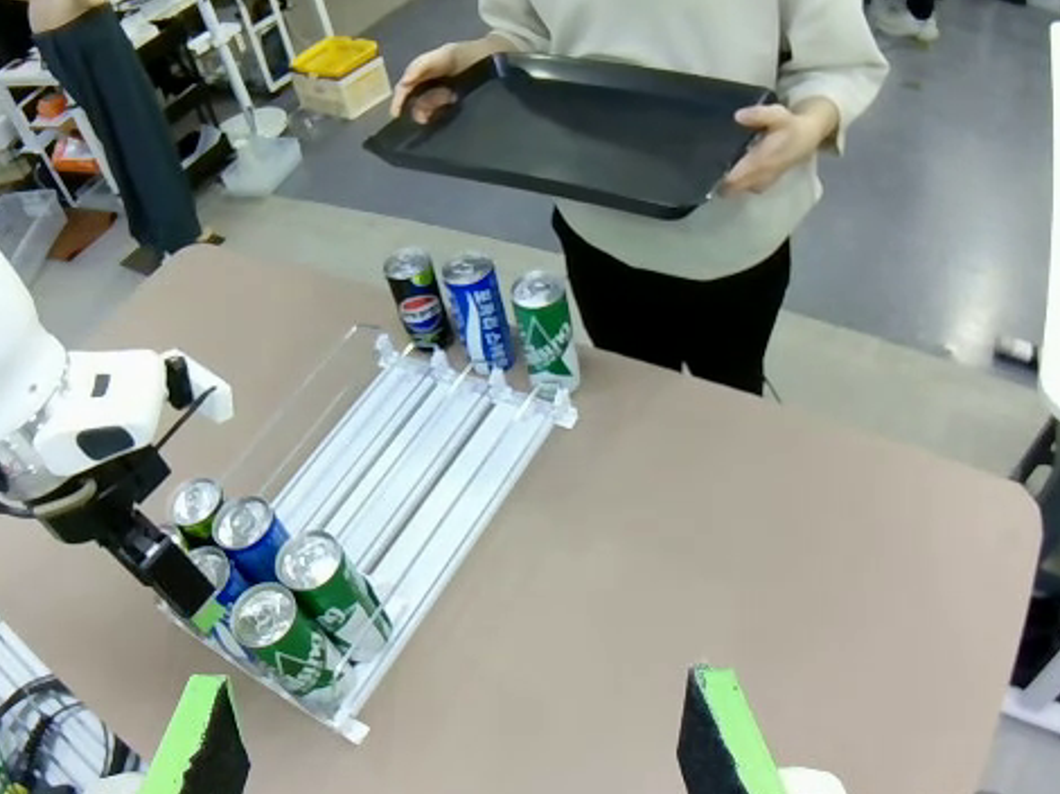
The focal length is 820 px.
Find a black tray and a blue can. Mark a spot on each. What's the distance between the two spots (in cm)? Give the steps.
Black tray: at (625, 138), depth ≈ 75.5 cm
Blue can: at (249, 528), depth ≈ 61.5 cm
Offset in the image plane ≈ 48.2 cm
Depth offset = 75.5 − 61.5 = 14.0 cm
Distance = √(offset in the image plane² + depth offset²) = √(48.2² + 14.0²) = 50.2 cm
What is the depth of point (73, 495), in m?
0.437
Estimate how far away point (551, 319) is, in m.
0.750
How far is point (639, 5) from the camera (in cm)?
73.0
